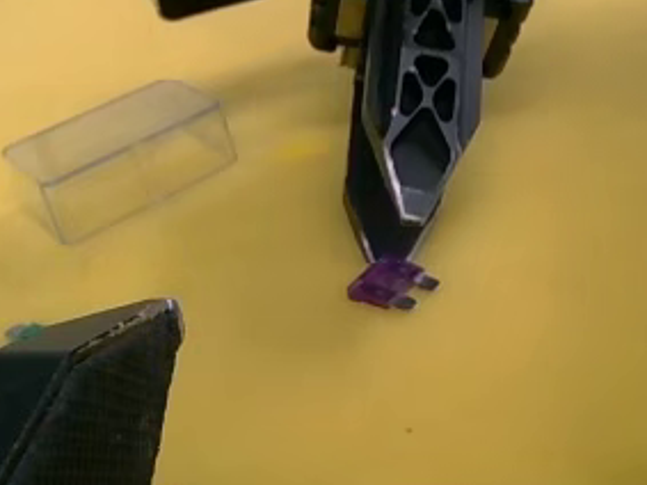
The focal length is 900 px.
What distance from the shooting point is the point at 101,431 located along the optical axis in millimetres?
80

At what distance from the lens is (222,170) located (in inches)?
11.96

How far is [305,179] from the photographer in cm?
29.2

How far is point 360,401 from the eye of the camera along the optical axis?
8.05 inches

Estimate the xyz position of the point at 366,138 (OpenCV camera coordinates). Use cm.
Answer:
(1.1, -2.7, 23.4)

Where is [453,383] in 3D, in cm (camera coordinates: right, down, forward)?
(3.0, 3.2, 20.2)

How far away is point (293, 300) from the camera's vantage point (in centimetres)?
24.1

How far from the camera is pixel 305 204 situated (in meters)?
0.281

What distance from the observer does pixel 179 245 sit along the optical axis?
273 mm

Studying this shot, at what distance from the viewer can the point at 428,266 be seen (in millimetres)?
240

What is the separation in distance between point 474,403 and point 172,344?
4.12 inches

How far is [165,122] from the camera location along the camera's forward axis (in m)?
0.296

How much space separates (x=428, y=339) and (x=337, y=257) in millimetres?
48

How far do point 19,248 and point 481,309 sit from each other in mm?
148

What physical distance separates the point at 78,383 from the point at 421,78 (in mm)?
169

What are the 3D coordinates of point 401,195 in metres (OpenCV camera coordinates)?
(0.019, -0.011, 0.212)
